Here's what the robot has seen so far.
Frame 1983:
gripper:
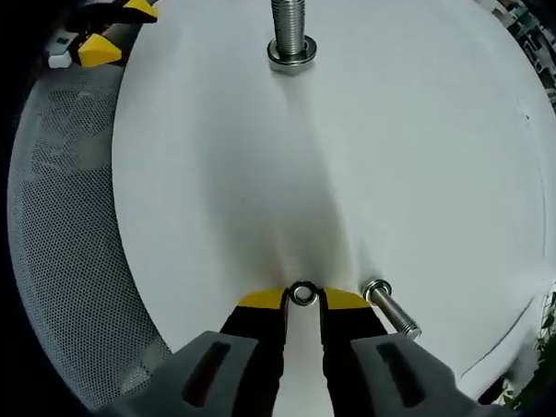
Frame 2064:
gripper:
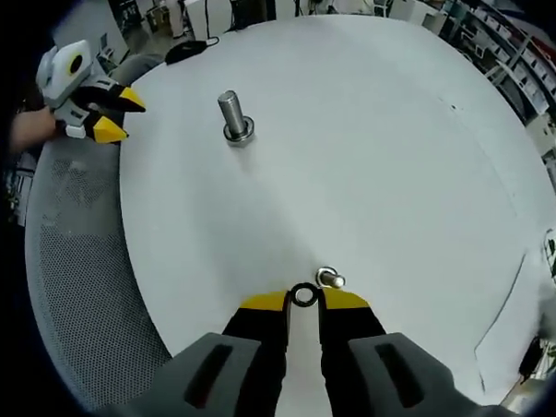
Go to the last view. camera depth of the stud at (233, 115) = 177 millimetres.
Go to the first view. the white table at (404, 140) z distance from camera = 113 millimetres.
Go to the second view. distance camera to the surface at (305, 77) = 254 millimetres.
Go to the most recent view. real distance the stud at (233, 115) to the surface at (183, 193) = 105 millimetres.
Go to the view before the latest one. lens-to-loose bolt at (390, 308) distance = 81 millimetres.
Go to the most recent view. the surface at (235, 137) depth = 205 millimetres.
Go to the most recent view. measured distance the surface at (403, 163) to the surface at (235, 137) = 202 millimetres.
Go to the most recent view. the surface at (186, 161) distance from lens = 222 millimetres.
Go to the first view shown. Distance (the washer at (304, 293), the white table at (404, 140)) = 131 millimetres.
